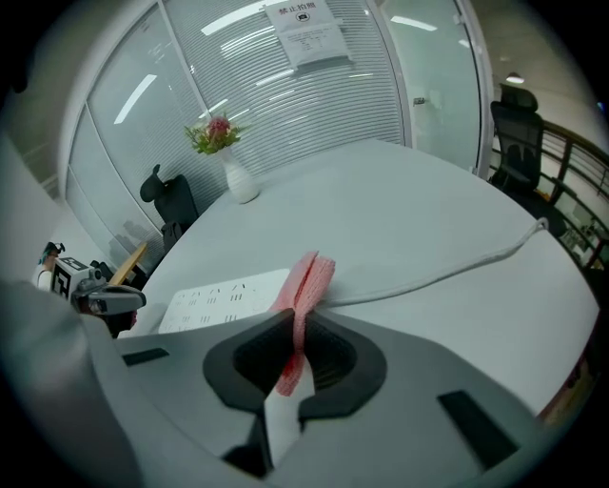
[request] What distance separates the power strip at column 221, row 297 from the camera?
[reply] I'd estimate 0.164 meters.
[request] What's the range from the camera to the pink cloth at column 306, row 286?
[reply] The camera is 0.105 meters from the pink cloth at column 306, row 286.
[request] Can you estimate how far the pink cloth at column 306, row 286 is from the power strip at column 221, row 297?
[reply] I get 0.129 meters.
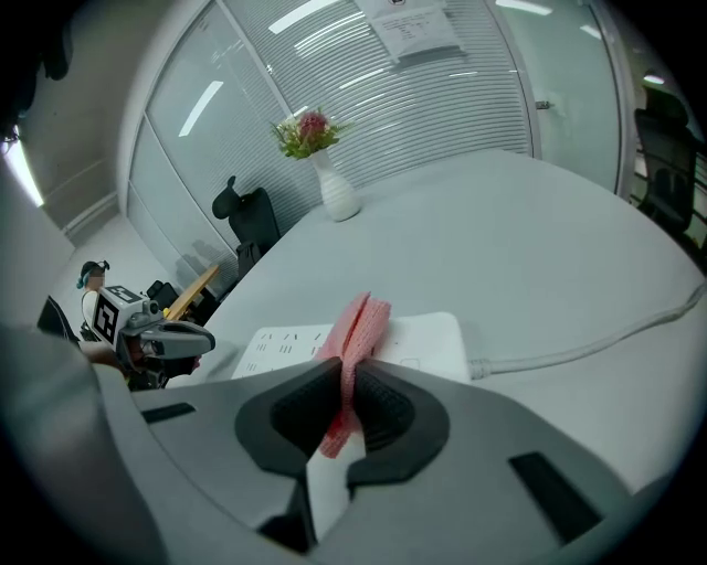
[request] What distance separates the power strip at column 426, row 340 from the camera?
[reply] I'd estimate 0.109 meters.
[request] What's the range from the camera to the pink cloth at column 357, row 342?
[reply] The camera is 0.103 meters from the pink cloth at column 357, row 342.
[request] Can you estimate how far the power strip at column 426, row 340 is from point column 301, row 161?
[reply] I get 1.034 meters.
